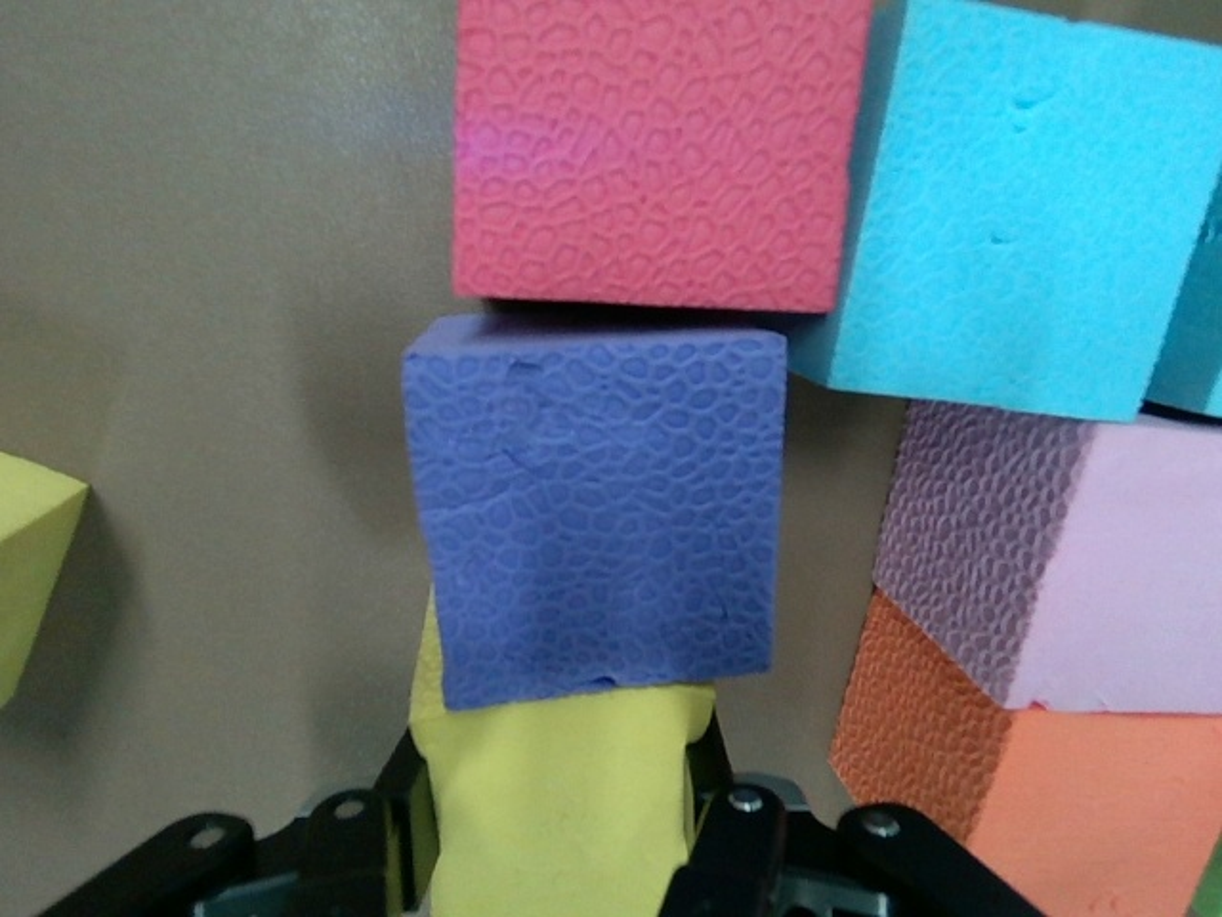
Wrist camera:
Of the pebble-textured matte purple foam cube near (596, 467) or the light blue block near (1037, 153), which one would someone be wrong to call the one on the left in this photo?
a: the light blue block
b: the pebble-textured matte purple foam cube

a

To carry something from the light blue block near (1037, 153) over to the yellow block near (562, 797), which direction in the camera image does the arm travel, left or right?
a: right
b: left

b

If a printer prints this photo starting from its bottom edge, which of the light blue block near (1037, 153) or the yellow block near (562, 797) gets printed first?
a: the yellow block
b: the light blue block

a

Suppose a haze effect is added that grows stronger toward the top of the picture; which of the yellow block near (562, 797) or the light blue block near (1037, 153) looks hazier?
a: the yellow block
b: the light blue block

b

